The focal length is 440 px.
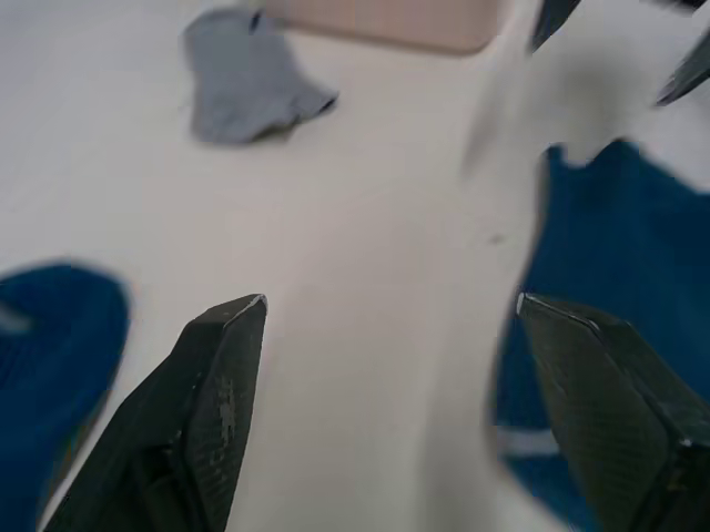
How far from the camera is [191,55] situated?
348mm

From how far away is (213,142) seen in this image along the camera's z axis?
27.3 cm

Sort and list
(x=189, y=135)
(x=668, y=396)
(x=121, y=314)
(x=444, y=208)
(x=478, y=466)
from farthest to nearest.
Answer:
1. (x=189, y=135)
2. (x=444, y=208)
3. (x=121, y=314)
4. (x=478, y=466)
5. (x=668, y=396)

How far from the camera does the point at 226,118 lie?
280 mm

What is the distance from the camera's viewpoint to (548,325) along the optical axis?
0.286 feet

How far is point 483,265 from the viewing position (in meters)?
0.20

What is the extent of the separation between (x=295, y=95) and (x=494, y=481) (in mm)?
255

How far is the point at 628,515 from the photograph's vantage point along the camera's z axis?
6.3 cm

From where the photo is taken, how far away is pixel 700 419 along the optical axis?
5.7 centimetres

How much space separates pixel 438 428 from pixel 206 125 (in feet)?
0.74

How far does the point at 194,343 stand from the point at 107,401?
0.12 metres

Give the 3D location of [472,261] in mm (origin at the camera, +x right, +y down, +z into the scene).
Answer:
(56, -1, 202)

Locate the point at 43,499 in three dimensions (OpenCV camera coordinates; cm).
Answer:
(-9.4, 7.2, 13.4)

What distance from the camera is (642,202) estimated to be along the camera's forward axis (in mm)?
215

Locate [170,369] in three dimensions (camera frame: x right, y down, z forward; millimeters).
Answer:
(-27, 16, 66)

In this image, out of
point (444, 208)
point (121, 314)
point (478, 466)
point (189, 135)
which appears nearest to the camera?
point (478, 466)

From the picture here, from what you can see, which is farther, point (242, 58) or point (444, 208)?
point (242, 58)

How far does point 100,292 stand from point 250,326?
13.3 cm

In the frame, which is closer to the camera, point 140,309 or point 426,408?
point 426,408

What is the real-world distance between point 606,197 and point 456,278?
0.306ft

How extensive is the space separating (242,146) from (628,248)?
21.6cm

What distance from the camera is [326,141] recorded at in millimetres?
272
